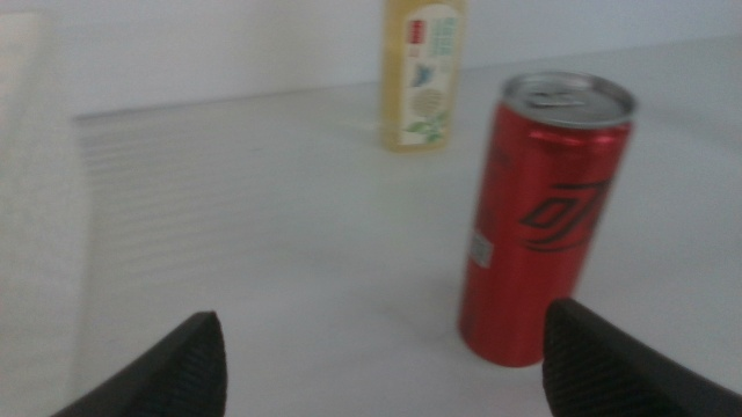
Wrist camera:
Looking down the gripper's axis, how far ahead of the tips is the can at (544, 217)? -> 10.6 centimeters
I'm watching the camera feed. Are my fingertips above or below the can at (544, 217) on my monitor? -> Below
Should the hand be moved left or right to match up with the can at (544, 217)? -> Right
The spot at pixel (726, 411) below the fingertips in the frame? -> Yes
